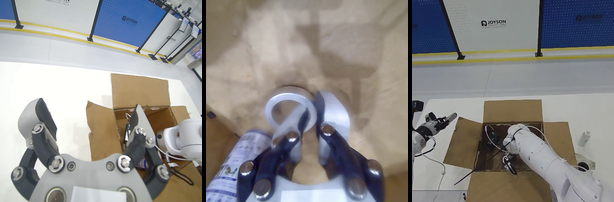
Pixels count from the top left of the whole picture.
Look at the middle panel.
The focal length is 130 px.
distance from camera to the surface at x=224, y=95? around 16.8 centimeters
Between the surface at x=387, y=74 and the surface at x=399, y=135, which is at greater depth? the surface at x=399, y=135
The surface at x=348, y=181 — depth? around 6.3 centimeters
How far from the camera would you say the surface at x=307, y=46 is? around 13.0 centimeters
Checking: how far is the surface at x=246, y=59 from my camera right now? around 14.2 centimeters
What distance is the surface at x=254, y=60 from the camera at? around 14.2 centimeters
